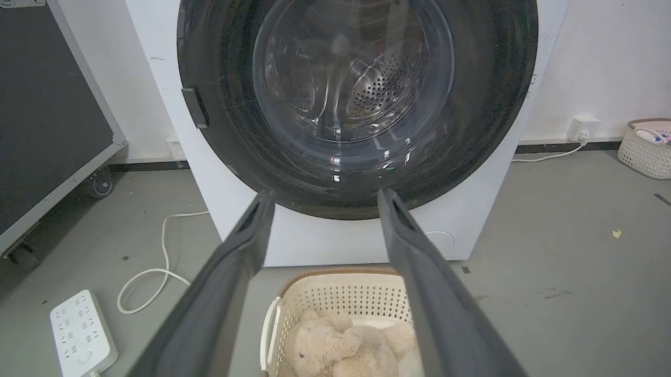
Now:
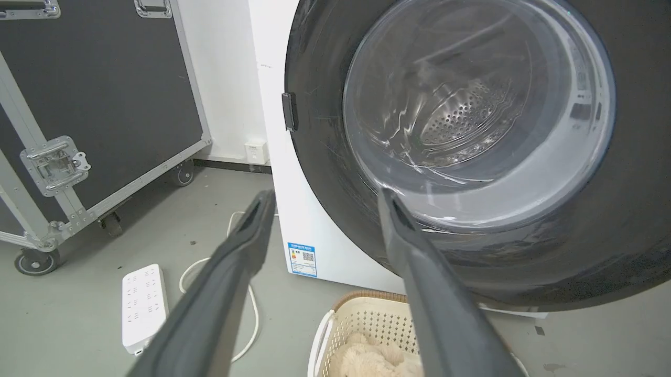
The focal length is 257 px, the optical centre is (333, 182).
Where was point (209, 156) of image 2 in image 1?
[128, 159]
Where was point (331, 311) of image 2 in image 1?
[277, 298]
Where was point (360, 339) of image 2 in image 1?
[311, 315]
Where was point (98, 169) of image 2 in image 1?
out of view
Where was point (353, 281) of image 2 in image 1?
[300, 262]
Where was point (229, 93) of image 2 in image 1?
[135, 87]
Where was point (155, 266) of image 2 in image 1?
[85, 292]
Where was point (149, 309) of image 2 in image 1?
[87, 339]
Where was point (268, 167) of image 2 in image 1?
hidden
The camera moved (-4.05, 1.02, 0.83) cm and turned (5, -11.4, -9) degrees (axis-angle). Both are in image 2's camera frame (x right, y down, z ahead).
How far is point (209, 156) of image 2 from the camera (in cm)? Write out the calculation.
Same point in image 1: (128, 159)
Lens distortion: small
With the camera's turn undone = (128, 159) rotated by (-5, 11.4, 9) degrees = (206, 159)
Parallax in x = 206 − 209 = -3 px, too small to triangulate
Estimated depth ≈ 129.7 cm
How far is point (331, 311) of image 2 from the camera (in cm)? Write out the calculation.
Same point in image 1: (277, 298)
Lens distortion: small
With the camera's turn undone = (277, 298) rotated by (-5, 11.4, 9) degrees = (308, 316)
Parallax in x = 308 − 331 = -23 px
Pixels from centre = 308 − 333 = -25 px
Depth = (focal length × move right − pixels from centre × move ahead) / parallax = (257 × (-4.05) − (-25) × 0.83) / (-23) = (-1040.85 − (-20.75)) / (-23) = -1020.1 / (-23) = 44.4 cm
